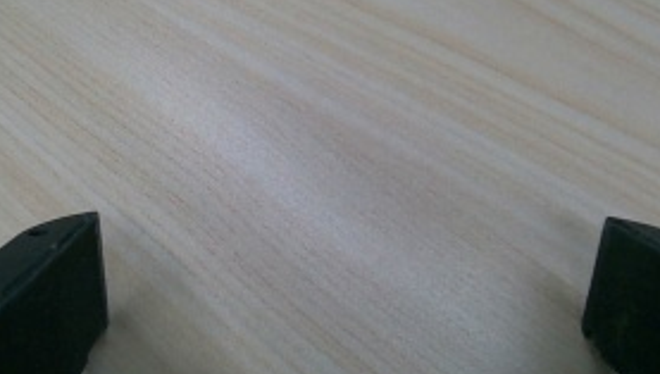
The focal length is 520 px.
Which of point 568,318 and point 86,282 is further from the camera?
point 568,318

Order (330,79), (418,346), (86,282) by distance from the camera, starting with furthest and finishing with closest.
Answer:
(330,79), (418,346), (86,282)

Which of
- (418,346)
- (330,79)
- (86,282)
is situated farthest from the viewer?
(330,79)

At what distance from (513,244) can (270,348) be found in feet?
0.175

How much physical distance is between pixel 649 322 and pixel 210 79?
99mm

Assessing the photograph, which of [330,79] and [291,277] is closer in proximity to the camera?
[291,277]

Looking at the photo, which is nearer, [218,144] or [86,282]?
[86,282]

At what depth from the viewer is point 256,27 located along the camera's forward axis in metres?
0.132

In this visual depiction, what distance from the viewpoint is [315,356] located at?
95mm

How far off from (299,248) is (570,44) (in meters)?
0.088

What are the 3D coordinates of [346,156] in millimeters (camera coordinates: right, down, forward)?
(3, -7, 116)

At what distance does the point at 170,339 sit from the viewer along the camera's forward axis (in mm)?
95

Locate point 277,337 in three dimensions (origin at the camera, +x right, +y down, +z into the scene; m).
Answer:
(-0.010, 0.028, 0.096)

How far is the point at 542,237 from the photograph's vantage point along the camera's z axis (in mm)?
109

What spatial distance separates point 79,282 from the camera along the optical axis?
0.069 metres

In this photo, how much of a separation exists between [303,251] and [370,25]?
0.211 feet

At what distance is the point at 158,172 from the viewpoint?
0.111m

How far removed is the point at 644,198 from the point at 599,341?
0.036 m

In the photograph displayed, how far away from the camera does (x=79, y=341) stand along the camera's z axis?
0.227 feet

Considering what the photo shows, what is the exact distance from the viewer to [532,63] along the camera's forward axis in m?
0.131

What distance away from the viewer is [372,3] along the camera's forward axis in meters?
0.138

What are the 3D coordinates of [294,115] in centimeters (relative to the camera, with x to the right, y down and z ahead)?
(-0.9, -1.7, 12.0)

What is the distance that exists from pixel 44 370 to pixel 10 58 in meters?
0.095
